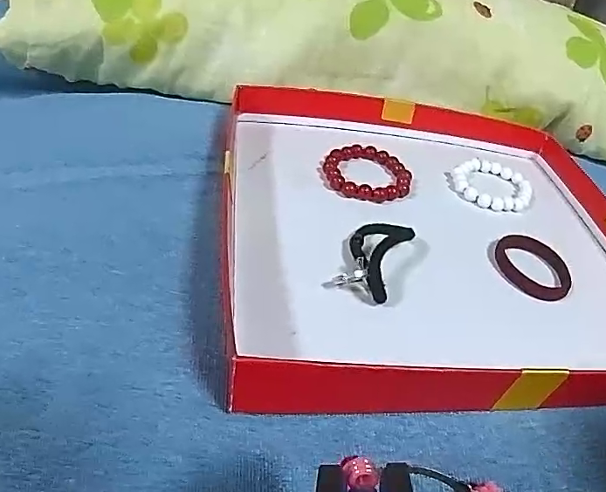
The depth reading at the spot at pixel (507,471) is 0.193 m.
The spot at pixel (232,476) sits 0.179 m from the camera.
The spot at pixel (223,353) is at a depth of 0.224 m.
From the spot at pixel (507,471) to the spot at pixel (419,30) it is 0.347 m.
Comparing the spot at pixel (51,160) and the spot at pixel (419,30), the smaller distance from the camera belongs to the spot at pixel (51,160).
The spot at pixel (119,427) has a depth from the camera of 0.187 m.
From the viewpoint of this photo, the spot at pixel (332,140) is 0.386 m away.
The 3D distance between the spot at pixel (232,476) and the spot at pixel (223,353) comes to 0.059 m.
